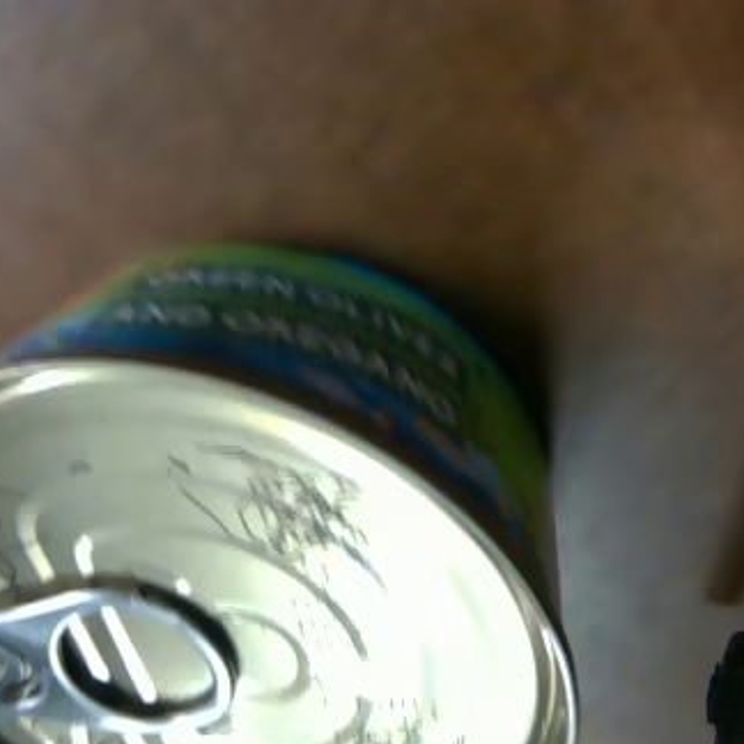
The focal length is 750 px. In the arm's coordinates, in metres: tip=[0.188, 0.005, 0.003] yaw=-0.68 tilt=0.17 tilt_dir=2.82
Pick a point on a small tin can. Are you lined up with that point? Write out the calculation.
Small tin can: at (212, 621)
Spot straight below the gripper: (345, 678)
Offset right in the picture ≈ -0.010 m
Offset up in the picture ≈ 0.024 m
Picture right, in the arm's axes = (cos(yaw), sin(yaw)) = (cos(-0.68), sin(-0.68)) = (0.778, -0.629)
Picture up, in the arm's axes = (-sin(yaw), cos(yaw)) = (0.629, 0.778)
Move = offset right · picture right + offset up · picture up = -0.010 · (0.778, -0.629) + 0.024 · (0.629, 0.778) = (0.007, 0.025) m
Target = tip + move = (0.188, 0.005) + (0.007, 0.025) = (0.195, 0.030) m
Length of the move = √(0.007² + 0.025²) = 0.026 m
Lined up (within 0.02 m)? 0.026 ≥ 0.02, so no
